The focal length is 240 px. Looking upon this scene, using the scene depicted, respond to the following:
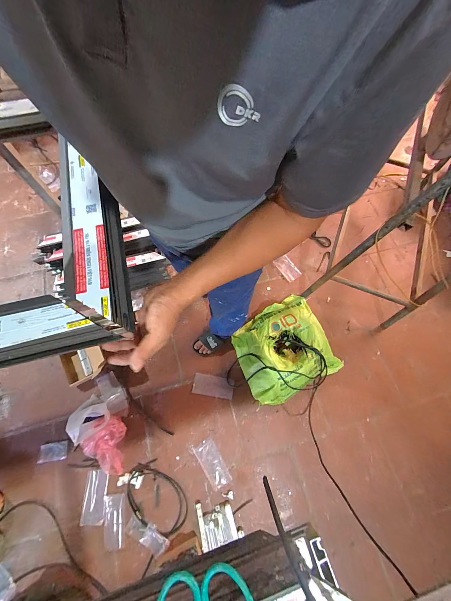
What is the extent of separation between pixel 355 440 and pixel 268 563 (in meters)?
1.073

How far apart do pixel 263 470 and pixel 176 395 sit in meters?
0.498

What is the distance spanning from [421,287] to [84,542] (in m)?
1.705

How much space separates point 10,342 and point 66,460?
1035 mm

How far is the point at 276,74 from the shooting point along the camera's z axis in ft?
0.536

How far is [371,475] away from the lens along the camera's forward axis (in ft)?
3.507

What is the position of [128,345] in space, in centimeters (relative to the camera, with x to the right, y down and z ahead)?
(-16.8, 7.9, 41.8)

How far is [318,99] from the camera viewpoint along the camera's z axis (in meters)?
0.165

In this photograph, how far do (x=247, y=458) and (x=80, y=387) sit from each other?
2.776ft

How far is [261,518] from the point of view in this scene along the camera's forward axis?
99.0 centimetres

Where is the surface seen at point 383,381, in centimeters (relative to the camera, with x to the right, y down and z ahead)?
(76.0, 38.8, 116.0)

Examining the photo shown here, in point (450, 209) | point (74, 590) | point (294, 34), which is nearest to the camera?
point (294, 34)

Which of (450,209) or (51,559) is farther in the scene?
(450,209)

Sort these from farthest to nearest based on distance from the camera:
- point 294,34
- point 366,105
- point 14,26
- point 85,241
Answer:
point 85,241
point 14,26
point 366,105
point 294,34

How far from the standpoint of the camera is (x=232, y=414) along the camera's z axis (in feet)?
3.656

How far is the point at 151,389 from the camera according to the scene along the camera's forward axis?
113.9 centimetres

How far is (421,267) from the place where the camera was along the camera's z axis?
1053 millimetres

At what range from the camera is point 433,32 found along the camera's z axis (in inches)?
5.12

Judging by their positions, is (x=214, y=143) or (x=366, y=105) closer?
(x=366, y=105)

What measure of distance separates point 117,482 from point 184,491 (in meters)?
0.284

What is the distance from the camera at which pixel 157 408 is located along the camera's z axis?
43.58 inches

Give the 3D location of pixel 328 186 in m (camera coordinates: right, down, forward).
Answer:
(0.109, -0.121, 0.255)

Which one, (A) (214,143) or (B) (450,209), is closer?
(A) (214,143)
